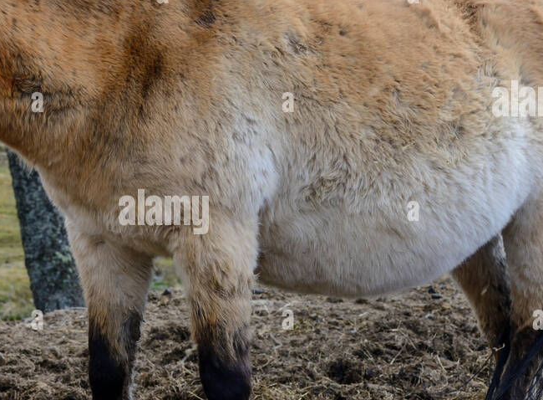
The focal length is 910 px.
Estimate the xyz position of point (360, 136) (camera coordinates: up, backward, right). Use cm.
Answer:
(31, -465, 44)

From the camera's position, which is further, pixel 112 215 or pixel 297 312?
pixel 297 312

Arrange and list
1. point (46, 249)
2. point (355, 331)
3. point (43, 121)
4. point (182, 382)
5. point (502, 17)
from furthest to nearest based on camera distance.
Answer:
1. point (46, 249)
2. point (355, 331)
3. point (182, 382)
4. point (502, 17)
5. point (43, 121)

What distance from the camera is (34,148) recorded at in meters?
4.21

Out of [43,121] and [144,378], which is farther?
[144,378]

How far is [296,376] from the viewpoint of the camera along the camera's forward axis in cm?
677

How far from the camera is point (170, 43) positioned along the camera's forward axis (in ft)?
14.1

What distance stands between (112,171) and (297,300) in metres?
5.12

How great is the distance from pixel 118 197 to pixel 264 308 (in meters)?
4.61

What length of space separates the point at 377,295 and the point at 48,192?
1.86 m

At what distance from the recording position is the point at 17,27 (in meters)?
4.08

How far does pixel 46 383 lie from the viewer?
6.66 m

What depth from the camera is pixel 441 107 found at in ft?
16.1

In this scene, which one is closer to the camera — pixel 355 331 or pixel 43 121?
pixel 43 121

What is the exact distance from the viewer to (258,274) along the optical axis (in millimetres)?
4859

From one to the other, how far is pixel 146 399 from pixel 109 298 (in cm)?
194

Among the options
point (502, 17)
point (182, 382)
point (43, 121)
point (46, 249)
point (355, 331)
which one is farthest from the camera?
point (46, 249)

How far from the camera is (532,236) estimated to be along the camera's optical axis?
18.4 ft

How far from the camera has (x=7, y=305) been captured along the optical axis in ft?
41.0

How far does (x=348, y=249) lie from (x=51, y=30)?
1826mm

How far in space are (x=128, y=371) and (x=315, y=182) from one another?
1.40 metres

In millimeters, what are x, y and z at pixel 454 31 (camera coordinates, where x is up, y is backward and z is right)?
(921, -5247, 997)

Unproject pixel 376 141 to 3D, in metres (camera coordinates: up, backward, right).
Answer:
(0.29, -4.69, 0.52)
